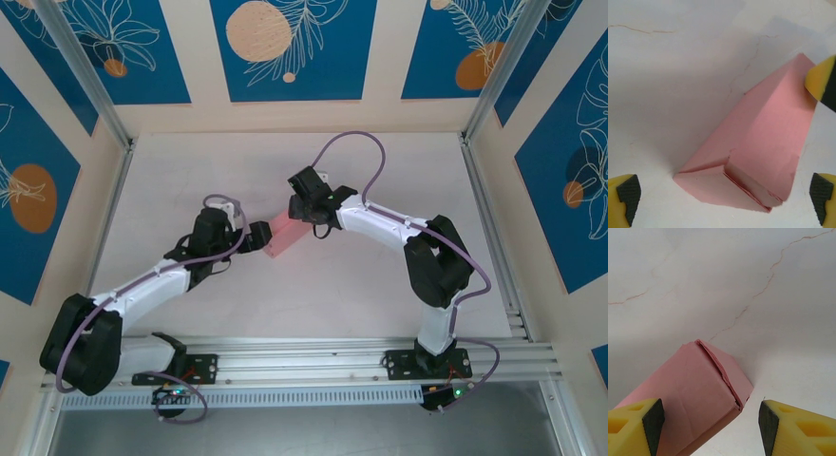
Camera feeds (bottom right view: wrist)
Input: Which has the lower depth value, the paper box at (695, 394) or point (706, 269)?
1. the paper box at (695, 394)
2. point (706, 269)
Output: 1. the paper box at (695, 394)
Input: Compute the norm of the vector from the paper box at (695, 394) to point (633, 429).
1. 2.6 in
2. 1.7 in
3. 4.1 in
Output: 2. 1.7 in
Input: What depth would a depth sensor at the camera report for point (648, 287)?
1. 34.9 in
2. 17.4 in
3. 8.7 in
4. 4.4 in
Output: 3. 8.7 in
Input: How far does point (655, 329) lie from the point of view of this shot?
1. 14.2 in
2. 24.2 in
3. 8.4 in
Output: 3. 8.4 in
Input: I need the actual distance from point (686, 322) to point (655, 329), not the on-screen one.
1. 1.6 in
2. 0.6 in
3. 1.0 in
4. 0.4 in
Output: 1. 1.6 in
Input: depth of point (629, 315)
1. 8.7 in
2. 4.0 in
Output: 1. 8.7 in
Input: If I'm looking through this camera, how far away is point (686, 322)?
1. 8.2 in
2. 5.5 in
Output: 1. 8.2 in
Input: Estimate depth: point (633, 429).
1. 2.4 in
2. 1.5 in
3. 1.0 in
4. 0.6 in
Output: 1. 2.4 in
